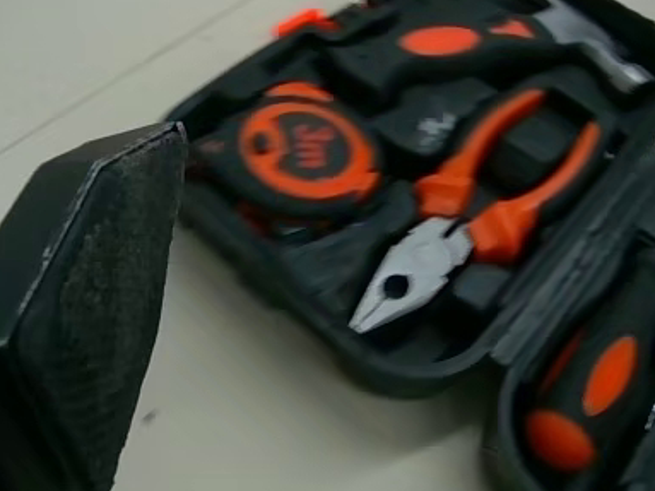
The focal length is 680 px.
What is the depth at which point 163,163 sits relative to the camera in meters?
0.091

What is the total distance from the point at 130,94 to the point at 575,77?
215mm

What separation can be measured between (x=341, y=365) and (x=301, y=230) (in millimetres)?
50

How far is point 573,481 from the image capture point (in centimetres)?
21.0

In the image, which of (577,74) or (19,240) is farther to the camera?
(577,74)

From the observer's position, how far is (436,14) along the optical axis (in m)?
0.336

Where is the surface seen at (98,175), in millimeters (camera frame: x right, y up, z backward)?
(-24, 8, -72)

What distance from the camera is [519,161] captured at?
0.275 meters

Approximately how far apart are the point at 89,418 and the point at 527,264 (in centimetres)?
20.0

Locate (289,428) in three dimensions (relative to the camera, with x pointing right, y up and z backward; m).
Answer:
(-0.012, -0.058, -0.223)

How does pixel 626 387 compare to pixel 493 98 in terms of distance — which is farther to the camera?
pixel 493 98

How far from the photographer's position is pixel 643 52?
0.332 m

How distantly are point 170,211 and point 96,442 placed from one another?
1.33 inches

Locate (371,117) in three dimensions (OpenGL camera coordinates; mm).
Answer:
(20, 57, -290)

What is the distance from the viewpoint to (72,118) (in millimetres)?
308

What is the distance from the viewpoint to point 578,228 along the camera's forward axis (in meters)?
0.256

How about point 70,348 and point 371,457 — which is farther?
point 371,457

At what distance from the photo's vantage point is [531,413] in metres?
0.219

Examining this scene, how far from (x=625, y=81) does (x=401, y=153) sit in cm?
12.8

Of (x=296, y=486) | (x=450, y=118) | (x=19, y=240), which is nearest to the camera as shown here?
(x=19, y=240)

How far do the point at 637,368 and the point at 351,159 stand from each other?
0.423 feet

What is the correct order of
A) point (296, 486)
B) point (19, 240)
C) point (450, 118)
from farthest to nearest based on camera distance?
point (450, 118), point (296, 486), point (19, 240)

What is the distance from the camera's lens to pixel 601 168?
287mm
